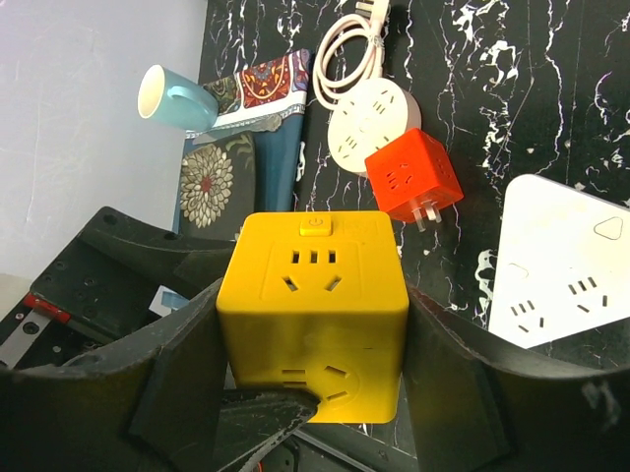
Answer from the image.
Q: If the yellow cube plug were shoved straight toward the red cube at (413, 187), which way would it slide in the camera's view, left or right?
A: Right.
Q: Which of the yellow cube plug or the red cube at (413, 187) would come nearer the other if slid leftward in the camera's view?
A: The red cube.
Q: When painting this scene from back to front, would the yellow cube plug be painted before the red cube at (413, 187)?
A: No.
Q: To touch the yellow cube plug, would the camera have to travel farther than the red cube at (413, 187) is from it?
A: No.
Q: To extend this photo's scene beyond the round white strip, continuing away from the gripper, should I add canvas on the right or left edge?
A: Right.
